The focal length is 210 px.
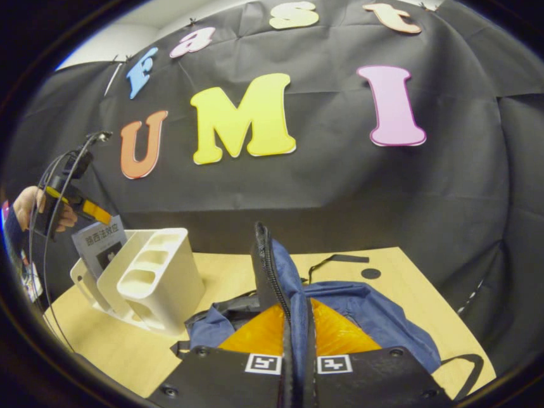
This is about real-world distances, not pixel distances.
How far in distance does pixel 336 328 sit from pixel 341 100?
618 millimetres

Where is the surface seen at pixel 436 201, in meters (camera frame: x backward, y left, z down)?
(-0.468, -0.500, -0.017)

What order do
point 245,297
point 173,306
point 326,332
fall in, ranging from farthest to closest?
point 245,297
point 173,306
point 326,332

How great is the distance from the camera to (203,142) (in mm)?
639

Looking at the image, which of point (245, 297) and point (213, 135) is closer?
point (245, 297)

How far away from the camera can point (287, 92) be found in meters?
0.55

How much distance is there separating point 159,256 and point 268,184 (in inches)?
15.11

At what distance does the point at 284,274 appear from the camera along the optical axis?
0.14m

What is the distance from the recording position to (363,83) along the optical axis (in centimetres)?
45.8

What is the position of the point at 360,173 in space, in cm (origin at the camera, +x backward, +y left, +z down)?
(-52.4, -24.6, -10.0)

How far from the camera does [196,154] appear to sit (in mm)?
651

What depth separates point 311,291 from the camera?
37.8 centimetres

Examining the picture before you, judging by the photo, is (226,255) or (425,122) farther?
(226,255)

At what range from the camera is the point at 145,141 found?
2.297ft

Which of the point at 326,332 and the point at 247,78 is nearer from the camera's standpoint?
the point at 326,332

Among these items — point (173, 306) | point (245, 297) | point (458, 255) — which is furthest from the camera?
point (458, 255)

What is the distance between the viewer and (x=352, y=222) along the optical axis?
57.7cm

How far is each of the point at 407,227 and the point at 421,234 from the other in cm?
5.7

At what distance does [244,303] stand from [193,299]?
14.6cm

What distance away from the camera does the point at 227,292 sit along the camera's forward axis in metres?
0.47

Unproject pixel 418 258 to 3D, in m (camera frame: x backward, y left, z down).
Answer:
(-0.521, -0.489, 0.206)

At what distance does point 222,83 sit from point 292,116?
30.9cm

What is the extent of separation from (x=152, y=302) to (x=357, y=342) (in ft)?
1.12
